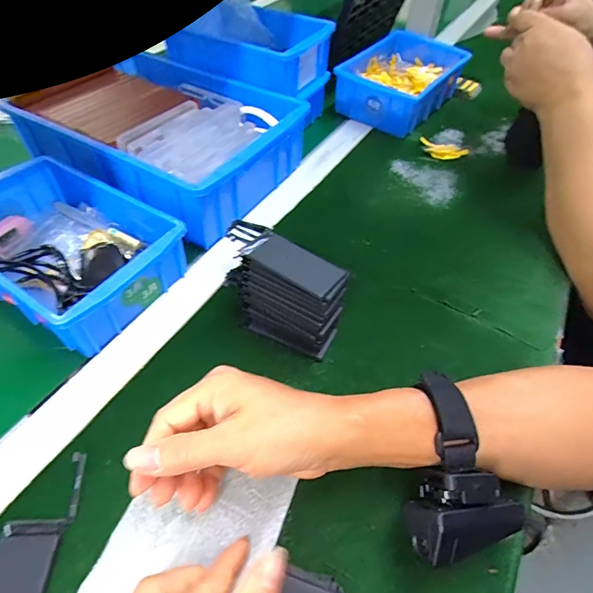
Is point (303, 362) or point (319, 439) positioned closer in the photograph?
point (319, 439)

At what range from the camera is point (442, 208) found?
19.00 inches

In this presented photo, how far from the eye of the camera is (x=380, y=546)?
0.843 ft

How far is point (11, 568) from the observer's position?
24.0 centimetres

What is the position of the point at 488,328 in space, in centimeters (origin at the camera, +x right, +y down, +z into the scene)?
(17.8, 2.9, 37.1)

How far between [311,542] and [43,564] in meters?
0.16

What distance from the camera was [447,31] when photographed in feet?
3.19

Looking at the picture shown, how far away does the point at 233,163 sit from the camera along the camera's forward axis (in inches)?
15.07

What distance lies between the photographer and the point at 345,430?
0.23 metres

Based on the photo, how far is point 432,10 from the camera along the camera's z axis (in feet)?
2.06

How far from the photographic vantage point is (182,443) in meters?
0.22

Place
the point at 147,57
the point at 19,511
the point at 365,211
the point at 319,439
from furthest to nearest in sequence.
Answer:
1. the point at 147,57
2. the point at 365,211
3. the point at 19,511
4. the point at 319,439

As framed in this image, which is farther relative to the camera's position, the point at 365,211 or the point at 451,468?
the point at 365,211

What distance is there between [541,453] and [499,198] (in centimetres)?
35.0

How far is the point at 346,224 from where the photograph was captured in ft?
1.51

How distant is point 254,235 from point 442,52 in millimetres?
520

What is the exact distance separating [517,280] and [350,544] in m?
0.30

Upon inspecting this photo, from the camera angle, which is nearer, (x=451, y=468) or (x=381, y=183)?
(x=451, y=468)

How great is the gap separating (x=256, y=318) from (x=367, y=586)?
0.21 m

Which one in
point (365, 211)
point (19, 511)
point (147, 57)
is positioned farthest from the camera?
point (147, 57)

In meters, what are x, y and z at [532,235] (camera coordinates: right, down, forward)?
(0.262, -0.067, 0.444)

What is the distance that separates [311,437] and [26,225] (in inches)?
14.55

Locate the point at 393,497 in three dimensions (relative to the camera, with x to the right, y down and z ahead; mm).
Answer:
(66, 137, 273)
